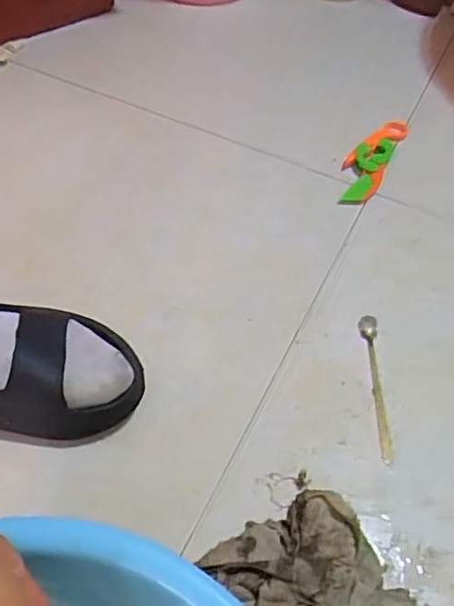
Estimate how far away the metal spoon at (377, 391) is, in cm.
57.3
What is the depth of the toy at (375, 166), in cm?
76.1
